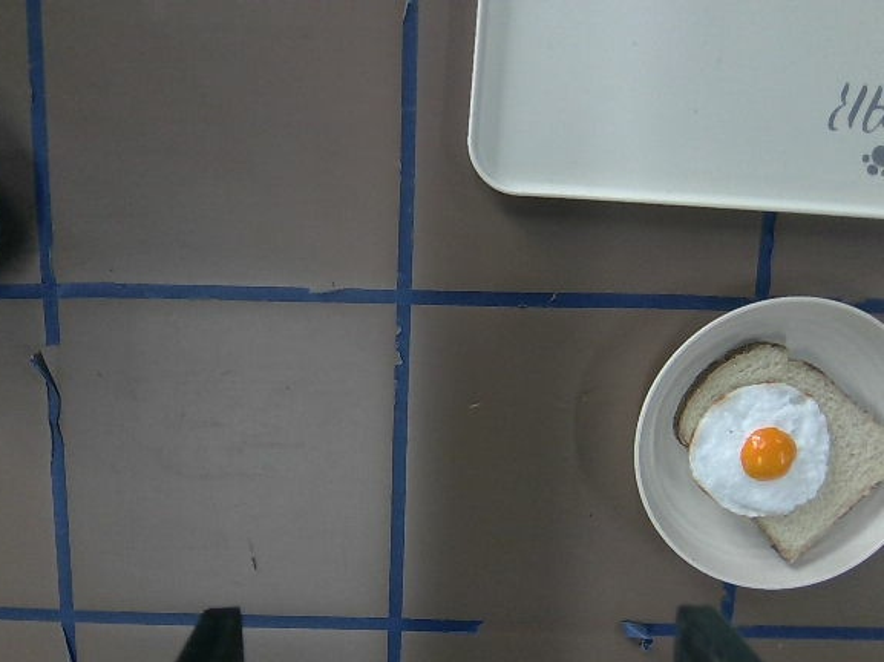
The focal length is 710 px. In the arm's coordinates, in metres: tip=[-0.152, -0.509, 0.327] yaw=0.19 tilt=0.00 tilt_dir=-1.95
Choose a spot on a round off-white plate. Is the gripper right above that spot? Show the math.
Round off-white plate: pixel (825, 333)
Going straight down, the gripper lands at: (420, 397)
Offset right in the image ≈ 0.267 m
Offset up in the image ≈ 0.040 m
Image right, in the arm's axes = (cos(yaw), sin(yaw)) = (cos(0.19), sin(0.19)) = (0.982, 0.189)
Image up, in the arm's axes = (-sin(yaw), cos(yaw)) = (-0.189, 0.982)
Move = offset right * image right + offset up * image up = 0.267 * (0.982, 0.189) + 0.040 * (-0.189, 0.982) = (0.255, 0.090) m
Target = tip + move = (-0.152, -0.509) + (0.255, 0.090) = (0.103, -0.419) m
Length of the move = sqrt(0.255^2 + 0.090^2) = 0.270 m
Lined up (within 0.02 m)? 0.270 >= 0.02, so no
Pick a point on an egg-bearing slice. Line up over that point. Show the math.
Egg-bearing slice: pixel (759, 445)
Going straight down, the gripper lands at: (420, 397)
Offset right in the image ≈ 0.219 m
Offset up in the image ≈ -0.031 m
Image right, in the arm's axes = (cos(yaw), sin(yaw)) = (cos(0.19), sin(0.19)) = (0.982, 0.189)
Image up, in the arm's axes = (-sin(yaw), cos(yaw)) = (-0.189, 0.982)
Move = offset right * image right + offset up * image up = 0.219 * (0.982, 0.189) + (-0.031) * (-0.189, 0.982) = (0.221, 0.011) m
Target = tip + move = (-0.152, -0.509) + (0.221, 0.011) = (0.069, -0.498) m
Length of the move = sqrt(0.221^2 + 0.011^2) = 0.221 m
Lined up before the move (within 0.02 m)? 0.221 >= 0.02, so no
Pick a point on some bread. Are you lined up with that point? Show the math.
Bread: pixel (855, 471)
Going straight down, the gripper lands at: (420, 397)
Offset right in the image ≈ 0.290 m
Offset up in the image ≈ -0.052 m
Image right, in the arm's axes = (cos(yaw), sin(yaw)) = (cos(0.19), sin(0.19)) = (0.982, 0.189)
Image up, in the arm's axes = (-sin(yaw), cos(yaw)) = (-0.189, 0.982)
Move = offset right * image right + offset up * image up = 0.290 * (0.982, 0.189) + (-0.052) * (-0.189, 0.982) = (0.295, 0.004) m
Target = tip + move = (-0.152, -0.509) + (0.295, 0.004) = (0.143, -0.505) m
Length of the move = sqrt(0.295^2 + 0.004^2) = 0.295 m
Lined up (within 0.02 m)? 0.295 >= 0.02, so no
